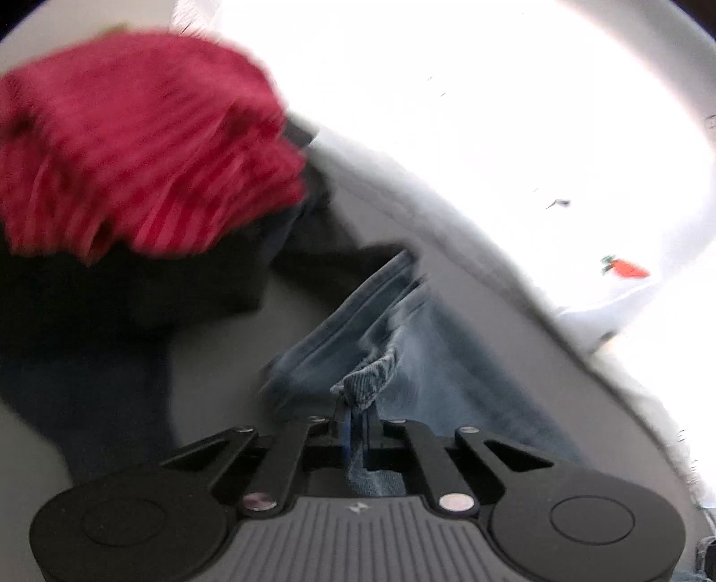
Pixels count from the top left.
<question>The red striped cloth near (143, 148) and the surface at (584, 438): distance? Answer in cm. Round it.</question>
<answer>I get 51 centimeters.</answer>
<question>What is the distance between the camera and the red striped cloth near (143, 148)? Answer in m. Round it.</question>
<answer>Depth: 0.13 meters.</answer>
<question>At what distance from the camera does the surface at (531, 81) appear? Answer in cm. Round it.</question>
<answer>I'd say 27 centimeters.</answer>
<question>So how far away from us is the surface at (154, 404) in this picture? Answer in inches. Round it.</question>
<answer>It's 7 inches away.</answer>
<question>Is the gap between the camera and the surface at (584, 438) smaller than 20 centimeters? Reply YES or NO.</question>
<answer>NO</answer>
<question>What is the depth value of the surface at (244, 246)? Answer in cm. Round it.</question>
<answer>The depth is 22 centimeters.</answer>
